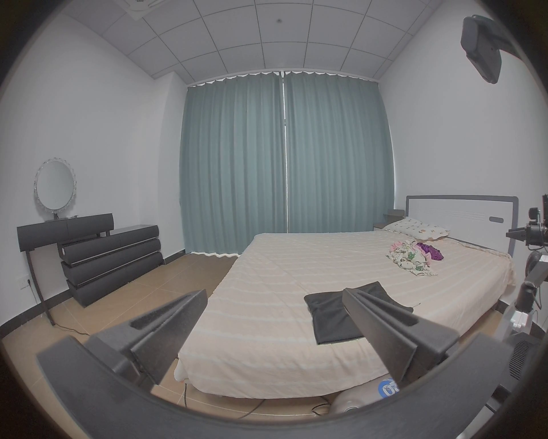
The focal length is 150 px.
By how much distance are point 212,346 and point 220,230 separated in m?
1.943

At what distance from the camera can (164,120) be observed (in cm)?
153.9

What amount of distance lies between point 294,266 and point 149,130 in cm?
246.3

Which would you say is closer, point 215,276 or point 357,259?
point 357,259

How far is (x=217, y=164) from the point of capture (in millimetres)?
2001

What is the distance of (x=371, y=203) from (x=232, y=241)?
213.6 cm

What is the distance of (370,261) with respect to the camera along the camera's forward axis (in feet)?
2.571

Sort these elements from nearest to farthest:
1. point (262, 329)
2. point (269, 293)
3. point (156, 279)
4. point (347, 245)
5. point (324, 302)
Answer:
point (262, 329), point (324, 302), point (269, 293), point (347, 245), point (156, 279)

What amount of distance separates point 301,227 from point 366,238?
2.937ft

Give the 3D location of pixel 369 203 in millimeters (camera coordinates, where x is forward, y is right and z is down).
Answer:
(1938, 1408, -226)

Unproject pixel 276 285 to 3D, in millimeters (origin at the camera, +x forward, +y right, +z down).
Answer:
(607, 16, 284)

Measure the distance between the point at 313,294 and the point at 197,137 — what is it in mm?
2486

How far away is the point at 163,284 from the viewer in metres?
1.216

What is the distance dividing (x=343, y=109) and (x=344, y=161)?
0.837m

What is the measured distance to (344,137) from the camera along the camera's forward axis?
1.827m

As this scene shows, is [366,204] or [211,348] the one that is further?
[366,204]

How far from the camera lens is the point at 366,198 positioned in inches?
75.88

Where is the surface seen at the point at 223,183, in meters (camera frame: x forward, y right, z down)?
(2.035, -0.702, -0.519)

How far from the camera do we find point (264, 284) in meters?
0.622

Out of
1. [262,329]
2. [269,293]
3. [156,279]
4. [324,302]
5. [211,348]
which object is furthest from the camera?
[156,279]

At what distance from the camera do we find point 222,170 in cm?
201.1

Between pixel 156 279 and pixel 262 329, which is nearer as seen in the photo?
pixel 262 329

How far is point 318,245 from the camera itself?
1190mm
